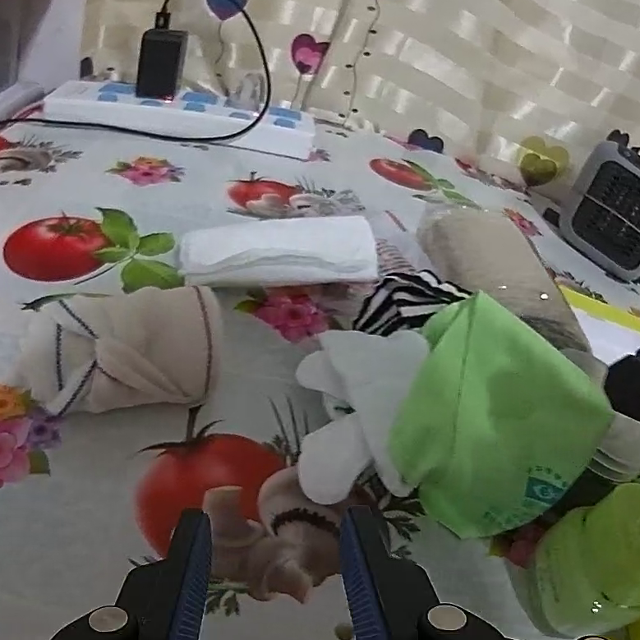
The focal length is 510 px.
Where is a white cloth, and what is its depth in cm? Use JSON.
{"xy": [270, 250], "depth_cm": 24.9}
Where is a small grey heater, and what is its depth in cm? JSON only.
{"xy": [622, 205], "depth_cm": 41.7}
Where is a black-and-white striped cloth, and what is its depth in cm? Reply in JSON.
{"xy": [402, 302], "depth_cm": 22.9}
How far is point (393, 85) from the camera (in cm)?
48.4
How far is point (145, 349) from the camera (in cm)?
18.4
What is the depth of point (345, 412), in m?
0.21
